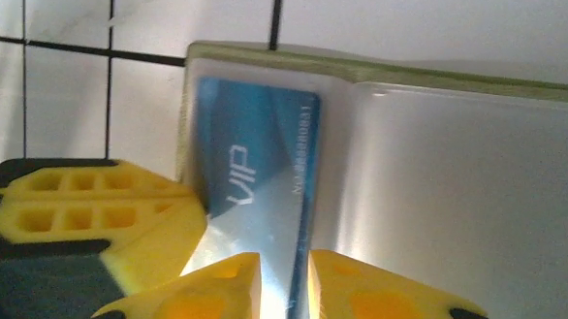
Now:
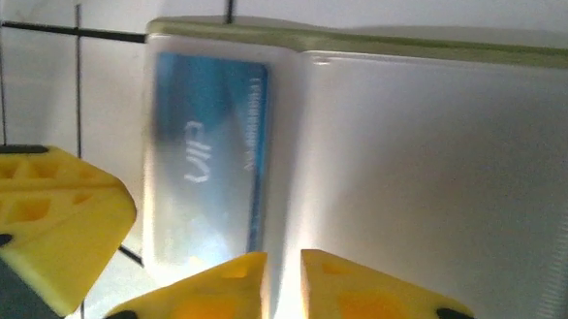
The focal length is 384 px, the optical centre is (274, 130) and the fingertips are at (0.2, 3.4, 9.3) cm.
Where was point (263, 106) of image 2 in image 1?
[313, 133]
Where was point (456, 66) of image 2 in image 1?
[515, 102]
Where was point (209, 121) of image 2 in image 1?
[255, 146]
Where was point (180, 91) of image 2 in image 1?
[223, 115]
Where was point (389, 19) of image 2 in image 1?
[447, 53]
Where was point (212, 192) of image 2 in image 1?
[257, 214]
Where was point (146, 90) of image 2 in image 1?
[185, 113]
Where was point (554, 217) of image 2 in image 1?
out of view
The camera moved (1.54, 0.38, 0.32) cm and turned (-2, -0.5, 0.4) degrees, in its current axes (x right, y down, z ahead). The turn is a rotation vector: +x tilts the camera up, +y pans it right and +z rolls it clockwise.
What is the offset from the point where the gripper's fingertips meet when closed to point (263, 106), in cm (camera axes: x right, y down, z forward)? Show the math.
Match in image 1: (313, 133)
Lens distortion: small
Without the rotation = (313, 133) rotated by (2, 0.5, -0.4) degrees = (316, 119)
Shift in x = 316 - 263 = 53 px
Pixels from centre = 316 - 274 = 42 px
Depth = (focal length × move right - pixels from centre × move ahead) / shift = (384 × 1.54 - 42 × 0.32) / 53 = (591.36 - 13.44) / 53 = 577.92 / 53 = 10.9 cm
Right of the camera = (x - centre x) × depth / focal length = (263 - 274) × 10.9 / 384 = -0.3 cm
Down from the camera = (y - centre y) × depth / focal length = (106 - 130) × 10.9 / 384 = -0.7 cm
From the fingertips = (right, down, depth) - fingertips = (-0.3, -0.7, 10.9) - (0.2, 3.4, 9.3) = (-0.5, -4.1, 1.6) cm
Between the fingers? no
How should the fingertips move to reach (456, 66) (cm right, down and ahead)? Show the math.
Match in image 1: (515, 102)
Lens distortion: small
Without the rotation = (515, 102) rotated by (2, 0.5, -0.4) degrees = (520, 87)
Shift in x = 520 - 456 = 64 px
Pixels from centre = 520 - 274 = 246 px
Depth = (focal length × move right - pixels from centre × move ahead) / shift = (384 × 1.54 - 246 × 0.32) / 64 = (591.36 - 78.72) / 64 = 512.64 / 64 = 8.0 cm
Right of the camera = (x - centre x) × depth / focal length = (456 - 274) × 8.0 / 384 = 3.8 cm
Down from the camera = (y - centre y) × depth / focal length = (66 - 130) × 8.0 / 384 = -1.3 cm
From the fingertips = (right, down, depth) - fingertips = (3.8, -1.3, 8.0) - (0.2, 3.4, 9.3) = (3.6, -4.7, -1.3) cm
Between the fingers? no
